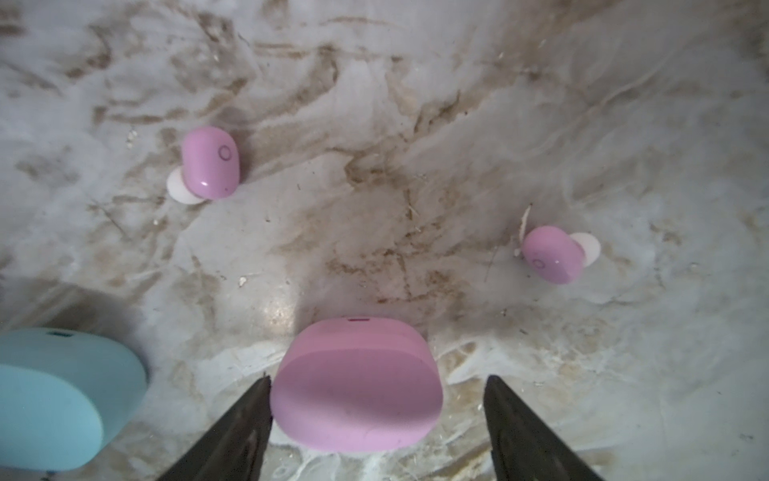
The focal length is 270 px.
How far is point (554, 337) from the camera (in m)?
0.116
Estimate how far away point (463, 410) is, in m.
0.123
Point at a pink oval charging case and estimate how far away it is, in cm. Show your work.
Pixel: (356, 395)
Opposite edges: (272, 384), (441, 384)
Span in pixels = 441 − 272 = 169 px
Actual span ≈ 5.6 cm
Distance = focal length × actual span ÷ span in pixels = 270 × 5.6 ÷ 169 = 8.9 cm
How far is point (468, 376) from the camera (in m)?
0.119
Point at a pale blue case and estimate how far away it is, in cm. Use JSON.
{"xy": [73, 378], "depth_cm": 8.9}
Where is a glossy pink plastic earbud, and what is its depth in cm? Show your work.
Pixel: (206, 177)
Opposite edges: (194, 203), (223, 130)
Span in pixels = √((223 − 194)² + (203 − 130)²) = 79 px
Actual span ≈ 2.6 cm
Distance = focal length × actual span ÷ span in pixels = 270 × 2.6 ÷ 79 = 8.9 cm
